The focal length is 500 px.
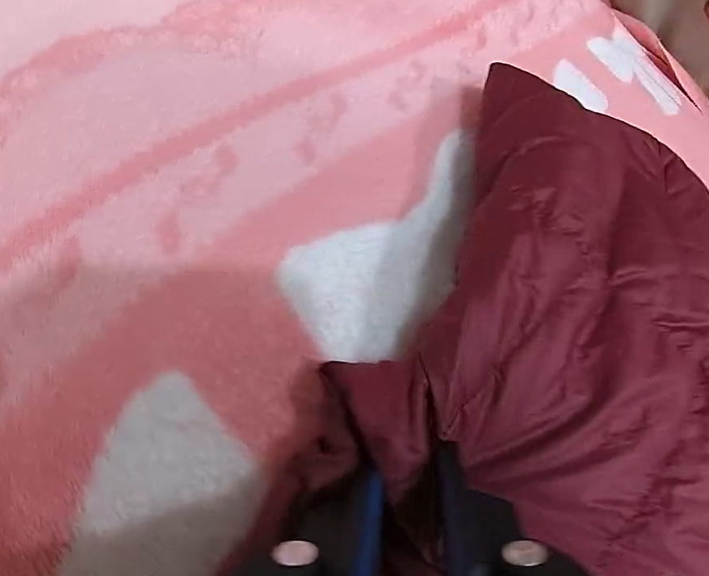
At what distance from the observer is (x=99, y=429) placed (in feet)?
0.318

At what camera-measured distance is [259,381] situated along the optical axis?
0.117 meters

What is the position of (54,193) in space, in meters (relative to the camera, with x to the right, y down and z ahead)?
(-0.087, -0.028, 0.122)

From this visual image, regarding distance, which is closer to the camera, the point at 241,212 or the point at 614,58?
the point at 241,212

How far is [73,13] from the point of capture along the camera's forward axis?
0.158 m

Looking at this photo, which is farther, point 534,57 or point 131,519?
point 534,57

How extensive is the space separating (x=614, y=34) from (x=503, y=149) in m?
0.266

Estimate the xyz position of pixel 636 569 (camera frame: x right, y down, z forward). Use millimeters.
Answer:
(77, 78, 104)

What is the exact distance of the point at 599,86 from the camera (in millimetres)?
276

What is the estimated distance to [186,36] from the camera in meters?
0.174

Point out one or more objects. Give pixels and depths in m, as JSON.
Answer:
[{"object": "pink blanket", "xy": [87, 127], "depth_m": 0.137}, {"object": "maroon quilted jacket", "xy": [635, 370], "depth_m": 0.128}]

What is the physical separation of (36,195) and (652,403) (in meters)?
0.190

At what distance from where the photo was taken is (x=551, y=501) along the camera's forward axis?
0.110 metres

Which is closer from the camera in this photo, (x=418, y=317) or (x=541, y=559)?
(x=541, y=559)

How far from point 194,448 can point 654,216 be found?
0.185 metres

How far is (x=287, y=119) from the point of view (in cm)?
16.9

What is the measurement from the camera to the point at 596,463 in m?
0.114

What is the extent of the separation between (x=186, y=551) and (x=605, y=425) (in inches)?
4.34
